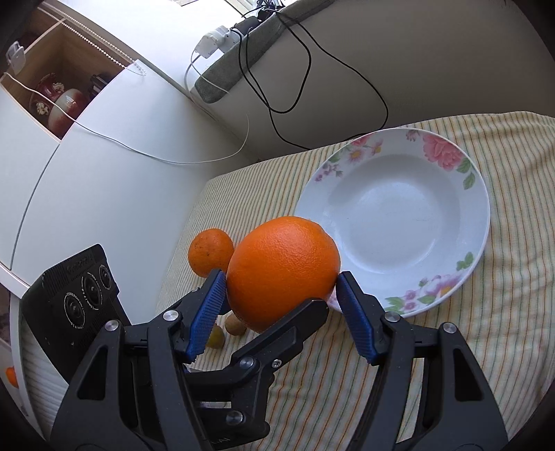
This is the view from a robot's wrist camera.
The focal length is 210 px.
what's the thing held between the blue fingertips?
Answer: an orange fruit
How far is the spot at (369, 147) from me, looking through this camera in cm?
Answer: 19.9 cm
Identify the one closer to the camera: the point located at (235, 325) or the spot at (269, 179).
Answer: the point located at (235, 325)
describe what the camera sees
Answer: A black gripper with blue fingertips holds an orange fruit over a striped cloth, next to a white plate with pink flowers and a few smaller items, with cables and a grey wall behind.
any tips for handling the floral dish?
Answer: grip it gently by the rim
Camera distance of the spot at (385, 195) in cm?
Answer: 18.8 cm
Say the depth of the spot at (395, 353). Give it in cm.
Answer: 5.0 cm
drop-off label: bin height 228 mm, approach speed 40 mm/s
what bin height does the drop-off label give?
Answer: 228 mm
